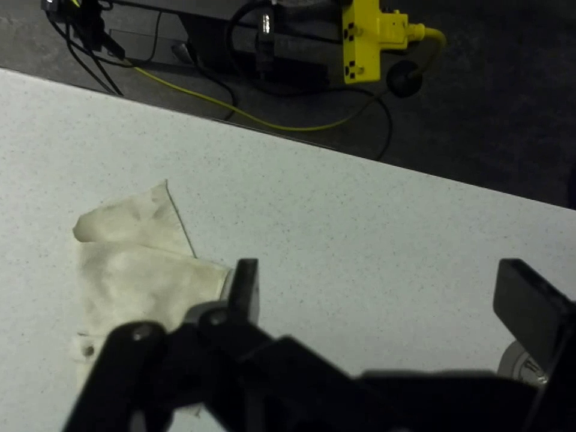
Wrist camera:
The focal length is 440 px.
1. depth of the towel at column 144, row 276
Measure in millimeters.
473
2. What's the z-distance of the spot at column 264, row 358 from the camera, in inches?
3.6
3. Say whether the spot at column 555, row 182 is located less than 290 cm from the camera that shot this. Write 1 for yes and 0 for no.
1
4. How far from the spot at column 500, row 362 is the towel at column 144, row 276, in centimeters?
42.7
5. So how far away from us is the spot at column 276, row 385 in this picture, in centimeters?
8.5
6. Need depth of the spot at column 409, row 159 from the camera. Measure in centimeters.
142.7
